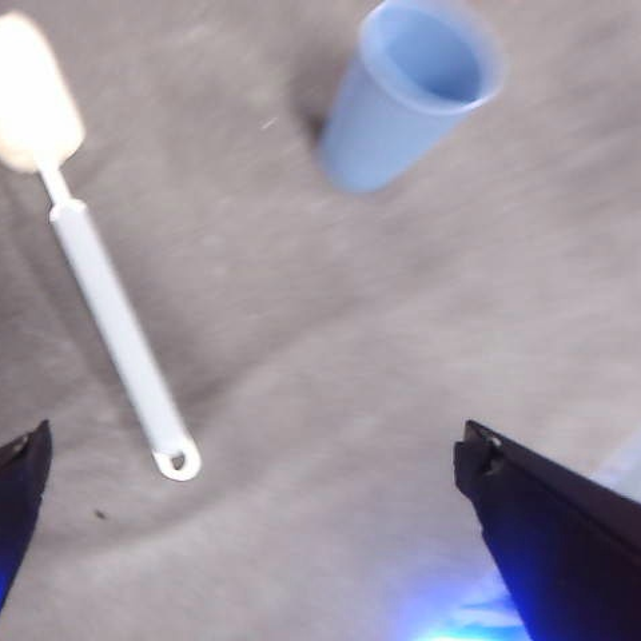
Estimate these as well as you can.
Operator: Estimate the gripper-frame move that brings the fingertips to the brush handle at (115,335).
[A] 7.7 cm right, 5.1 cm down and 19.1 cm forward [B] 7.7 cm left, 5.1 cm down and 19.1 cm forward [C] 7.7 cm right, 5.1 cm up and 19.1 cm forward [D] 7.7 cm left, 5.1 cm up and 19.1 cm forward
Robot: B
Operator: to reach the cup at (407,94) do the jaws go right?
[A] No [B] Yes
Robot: B
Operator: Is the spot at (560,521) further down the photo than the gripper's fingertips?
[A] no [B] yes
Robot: B
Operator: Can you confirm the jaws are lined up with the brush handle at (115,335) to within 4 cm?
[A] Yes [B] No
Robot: B
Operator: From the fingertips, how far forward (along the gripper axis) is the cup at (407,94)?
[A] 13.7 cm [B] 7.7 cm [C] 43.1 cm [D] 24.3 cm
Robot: D
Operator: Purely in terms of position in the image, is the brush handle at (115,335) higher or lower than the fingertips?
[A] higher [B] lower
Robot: A
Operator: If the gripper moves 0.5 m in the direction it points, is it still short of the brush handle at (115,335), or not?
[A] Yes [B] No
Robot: B
